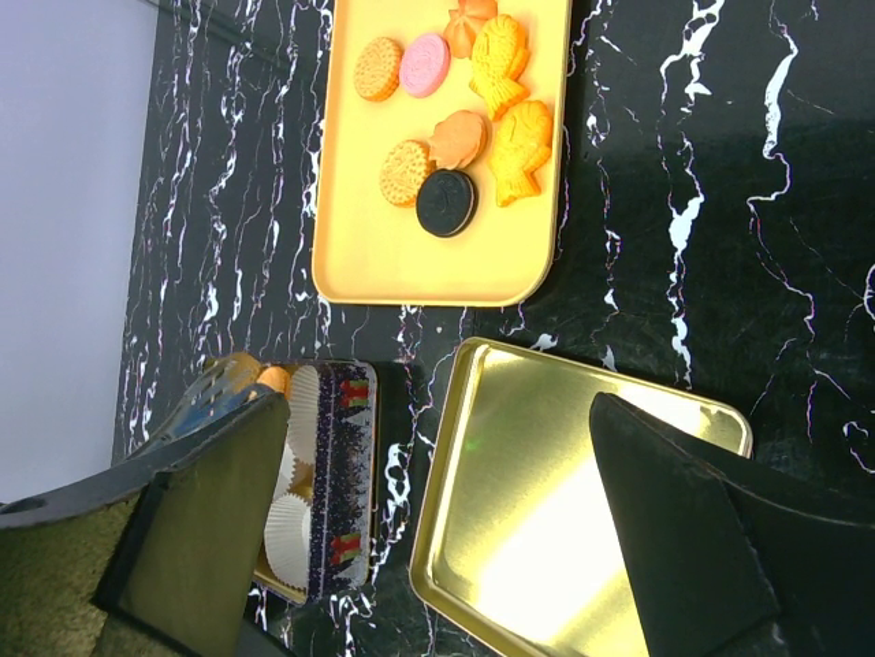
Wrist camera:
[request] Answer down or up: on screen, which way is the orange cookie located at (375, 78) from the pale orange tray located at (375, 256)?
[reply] Up.
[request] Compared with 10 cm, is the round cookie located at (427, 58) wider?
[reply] No.
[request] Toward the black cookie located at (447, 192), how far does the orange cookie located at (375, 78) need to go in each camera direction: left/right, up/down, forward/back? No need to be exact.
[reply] Right: 6 cm / down: 10 cm / back: 5 cm.
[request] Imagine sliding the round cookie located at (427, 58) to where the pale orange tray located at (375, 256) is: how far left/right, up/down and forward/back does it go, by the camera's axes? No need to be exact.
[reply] Left: 4 cm / down: 14 cm / forward: 3 cm.
